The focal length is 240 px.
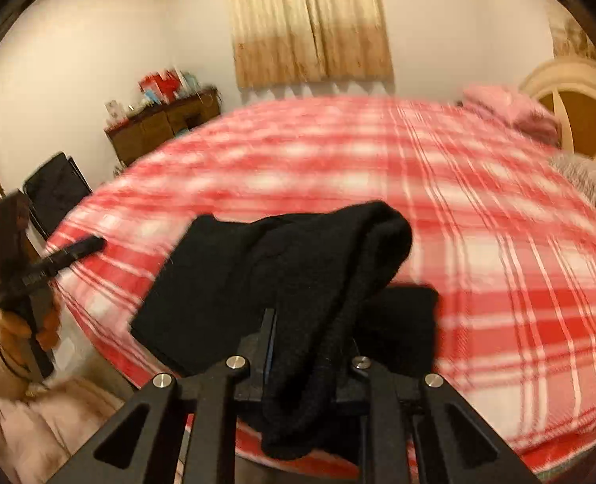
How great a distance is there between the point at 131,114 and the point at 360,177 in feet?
6.369

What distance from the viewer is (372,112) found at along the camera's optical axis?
0.690 m

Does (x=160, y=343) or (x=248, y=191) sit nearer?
(x=160, y=343)

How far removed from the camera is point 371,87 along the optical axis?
63.53 inches

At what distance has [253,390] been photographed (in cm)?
6.5

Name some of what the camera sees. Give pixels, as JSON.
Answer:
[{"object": "pants", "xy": [292, 272]}]

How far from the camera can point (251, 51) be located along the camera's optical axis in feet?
5.050

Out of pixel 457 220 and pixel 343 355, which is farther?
pixel 457 220

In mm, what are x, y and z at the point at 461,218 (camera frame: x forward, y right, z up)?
(240, 193, 29)

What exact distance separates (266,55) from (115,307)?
2.105 metres

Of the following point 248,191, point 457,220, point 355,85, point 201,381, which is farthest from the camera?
point 355,85

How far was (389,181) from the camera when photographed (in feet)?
1.031

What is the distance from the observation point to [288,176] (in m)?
0.357

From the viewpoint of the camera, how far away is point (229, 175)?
389 millimetres

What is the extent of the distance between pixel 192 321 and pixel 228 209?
167mm

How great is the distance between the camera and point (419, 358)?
0.438 ft

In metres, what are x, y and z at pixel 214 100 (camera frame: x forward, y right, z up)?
(1.951, -0.796, 1.363)

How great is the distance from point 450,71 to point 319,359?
2.258 meters
